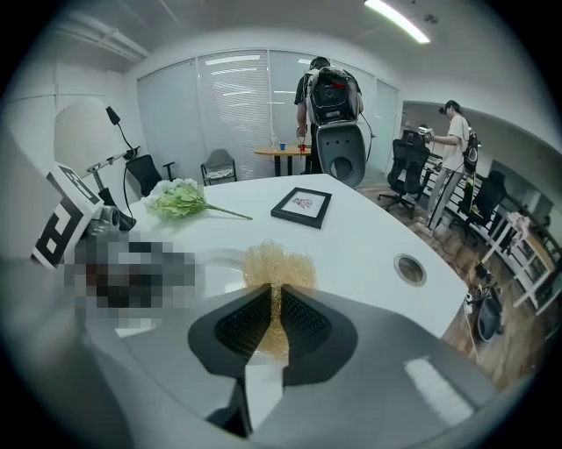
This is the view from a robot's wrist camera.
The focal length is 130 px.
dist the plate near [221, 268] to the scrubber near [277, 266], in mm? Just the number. 105
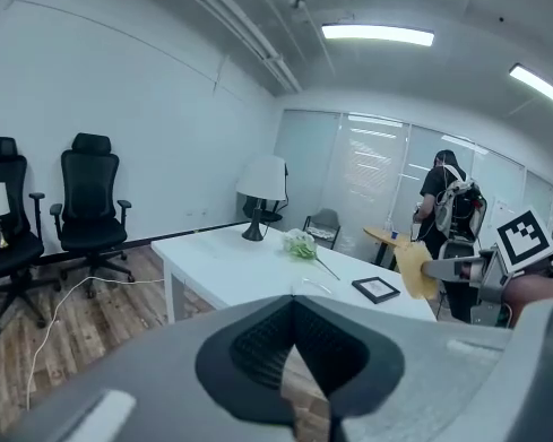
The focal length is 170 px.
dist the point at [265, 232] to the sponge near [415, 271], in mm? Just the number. 683
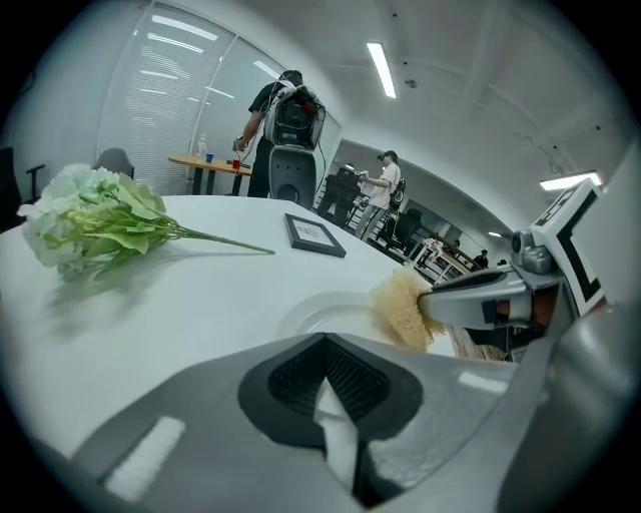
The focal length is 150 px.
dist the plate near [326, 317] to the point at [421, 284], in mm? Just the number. 105
